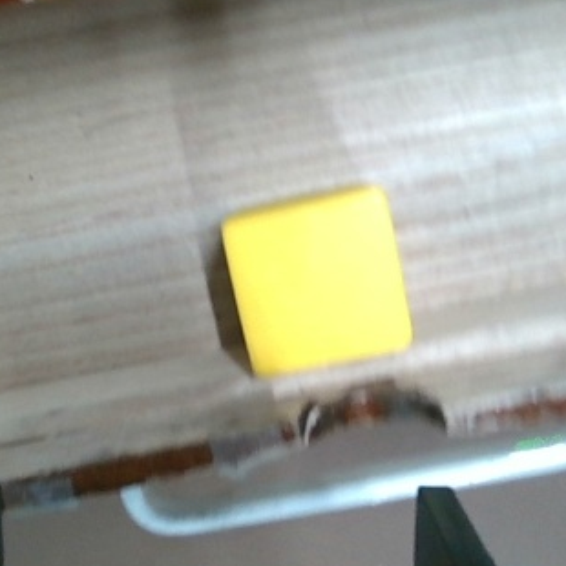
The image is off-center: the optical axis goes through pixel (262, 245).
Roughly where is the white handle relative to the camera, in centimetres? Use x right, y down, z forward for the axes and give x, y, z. (-3.4, 8.9, 24.0)
